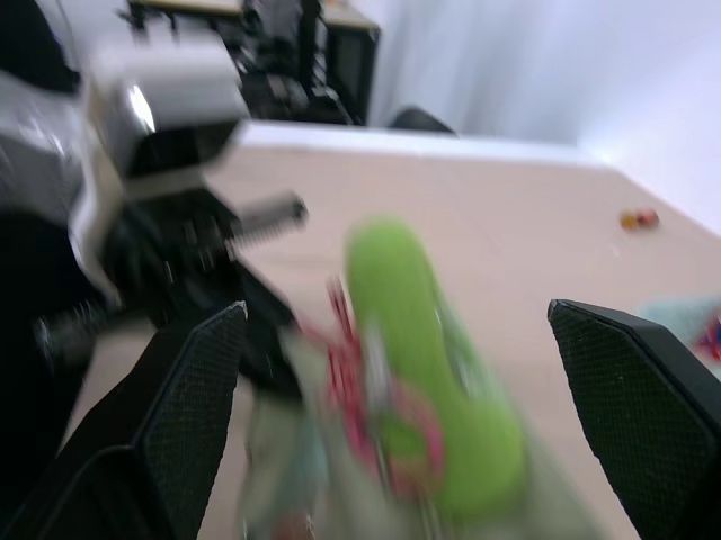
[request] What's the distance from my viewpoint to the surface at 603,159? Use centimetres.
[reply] ~82 centimetres
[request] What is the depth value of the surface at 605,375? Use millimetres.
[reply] ~81 millimetres
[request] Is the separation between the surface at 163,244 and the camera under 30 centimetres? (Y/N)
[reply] Y
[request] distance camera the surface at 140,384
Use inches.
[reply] ~3 inches
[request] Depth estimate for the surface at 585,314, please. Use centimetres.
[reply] ~9 centimetres
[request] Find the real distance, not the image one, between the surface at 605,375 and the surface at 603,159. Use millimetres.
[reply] ~870 millimetres
